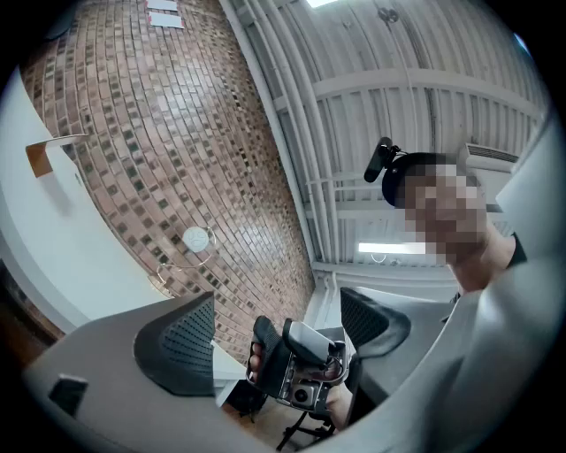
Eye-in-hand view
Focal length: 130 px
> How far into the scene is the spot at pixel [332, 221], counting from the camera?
6.5 feet
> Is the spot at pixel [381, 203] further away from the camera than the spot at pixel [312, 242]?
no
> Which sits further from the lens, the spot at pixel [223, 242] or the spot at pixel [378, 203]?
the spot at pixel [378, 203]
